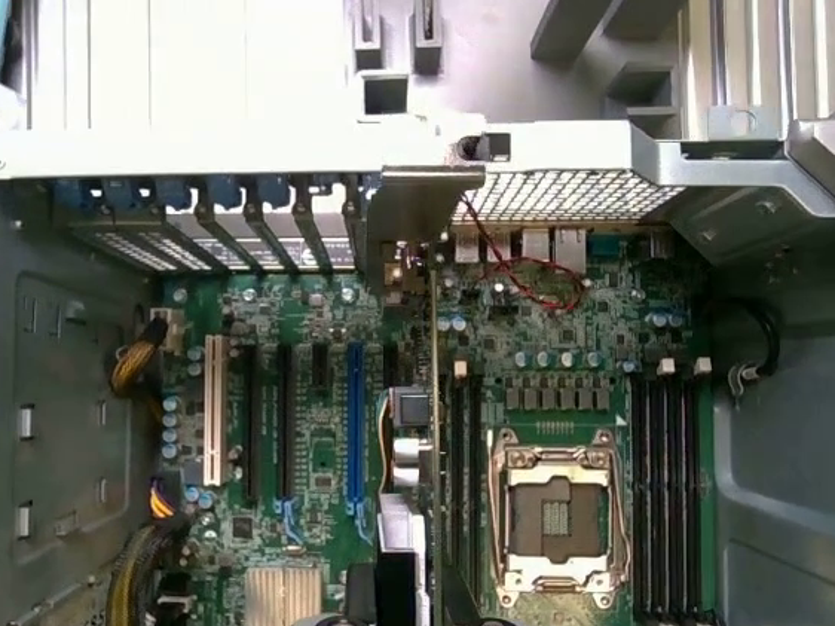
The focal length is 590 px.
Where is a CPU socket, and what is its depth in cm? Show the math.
Pixel: (556, 506)
Edges: (559, 446), (559, 592)
Span in the image = 592 - 446 = 146 px
Actual span ~ 8.3 cm
Distance from the camera = focal length * actual span / span in the image = 590 * 8.3 / 146 = 33.5 cm
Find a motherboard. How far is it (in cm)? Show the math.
Pixel: (575, 405)
Edges: (162, 449), (712, 449)
Span in the image = 712 - 162 = 550 px
Actual span ~ 31.9 cm
Distance from the camera = focal length * actual span / span in the image = 590 * 31.9 / 550 = 34.2 cm
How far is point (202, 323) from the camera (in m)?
0.351
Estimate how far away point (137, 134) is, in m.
0.199
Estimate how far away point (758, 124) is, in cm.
20.8
